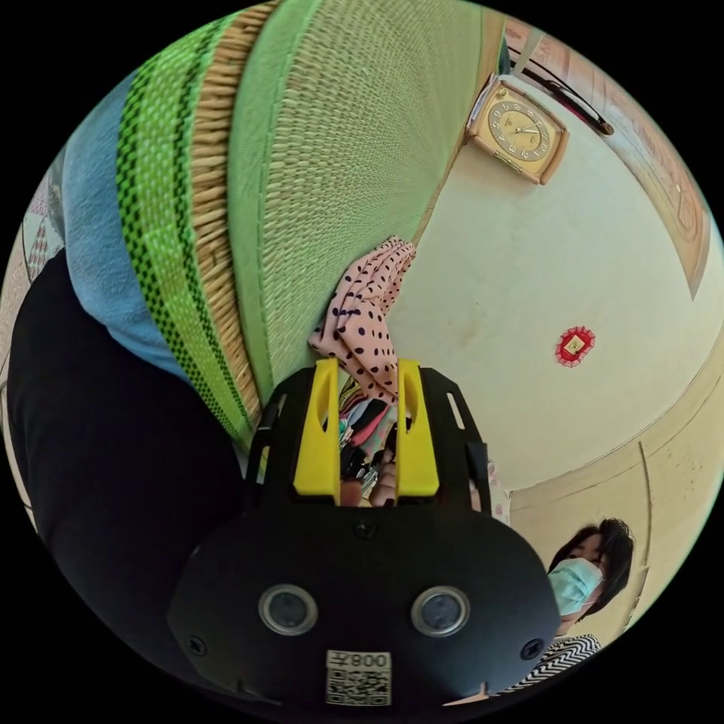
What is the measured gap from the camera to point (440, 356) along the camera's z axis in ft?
4.299

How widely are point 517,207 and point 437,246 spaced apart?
438 millimetres

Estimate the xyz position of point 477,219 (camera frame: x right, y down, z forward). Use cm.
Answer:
(50.4, -67.1, 72.8)

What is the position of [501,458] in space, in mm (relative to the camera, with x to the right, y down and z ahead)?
(1485, 959, 1908)

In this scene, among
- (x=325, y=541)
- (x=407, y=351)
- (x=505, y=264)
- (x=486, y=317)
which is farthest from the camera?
(x=407, y=351)

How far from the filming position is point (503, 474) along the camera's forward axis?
2138 millimetres

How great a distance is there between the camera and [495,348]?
112.7 centimetres

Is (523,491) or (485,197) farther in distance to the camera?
(523,491)

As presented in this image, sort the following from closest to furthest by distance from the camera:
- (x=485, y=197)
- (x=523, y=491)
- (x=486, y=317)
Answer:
(x=485, y=197) → (x=486, y=317) → (x=523, y=491)

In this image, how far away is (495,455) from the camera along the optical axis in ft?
6.238

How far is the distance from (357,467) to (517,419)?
1.328 metres

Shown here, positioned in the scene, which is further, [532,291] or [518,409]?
[518,409]

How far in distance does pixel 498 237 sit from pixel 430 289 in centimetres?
43.7

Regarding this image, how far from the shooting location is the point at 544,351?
3.296ft

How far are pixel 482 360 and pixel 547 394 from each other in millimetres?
626

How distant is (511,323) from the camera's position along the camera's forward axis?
38.96 inches

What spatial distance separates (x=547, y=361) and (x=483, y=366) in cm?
44.1

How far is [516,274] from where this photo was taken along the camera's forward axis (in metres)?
0.821

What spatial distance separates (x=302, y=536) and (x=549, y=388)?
1721 mm

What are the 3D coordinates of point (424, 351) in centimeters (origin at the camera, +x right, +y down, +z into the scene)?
(38.4, -11.9, 132.5)

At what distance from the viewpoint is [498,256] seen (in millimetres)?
804

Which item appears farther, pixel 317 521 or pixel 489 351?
pixel 489 351

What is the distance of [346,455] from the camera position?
1.251 meters
